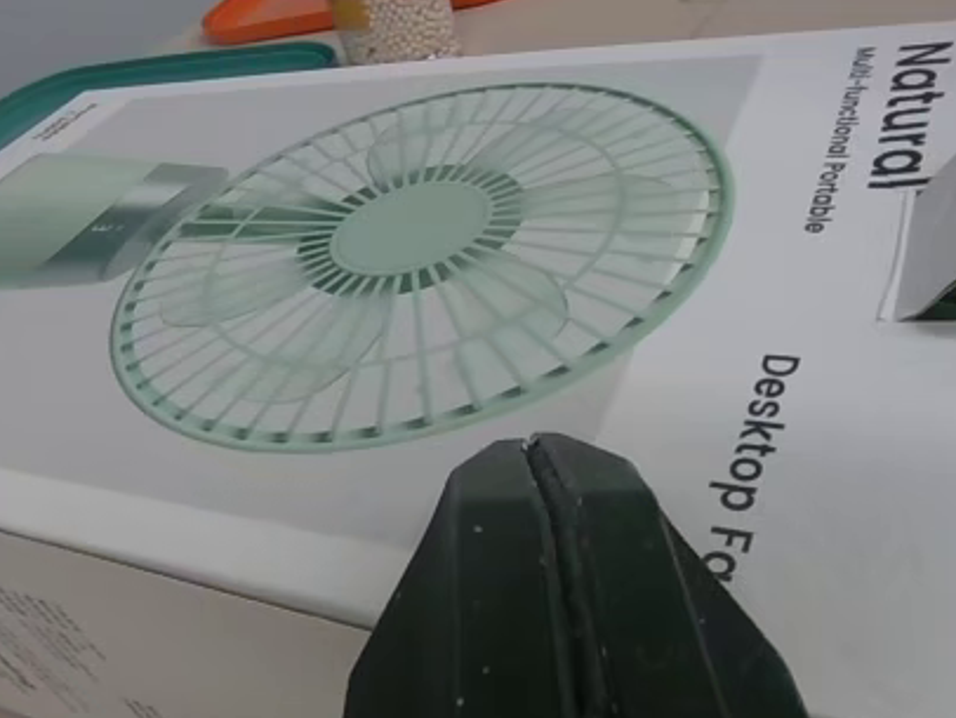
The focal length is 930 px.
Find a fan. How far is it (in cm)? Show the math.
Pixel: (453, 253)
Edge pixels: (115, 369), (723, 167)
Size in the image = √((723 - 115)² + (369 - 167)²) = 641 px
True size ≈ 10.9 cm
Distance = focal length × true size / size in the image = 930 × 10.9 / 641 = 15.8 cm
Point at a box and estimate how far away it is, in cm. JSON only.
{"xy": [700, 260], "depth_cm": 14.1}
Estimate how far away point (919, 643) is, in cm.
8.6
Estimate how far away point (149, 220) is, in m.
0.20
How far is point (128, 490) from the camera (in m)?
0.13
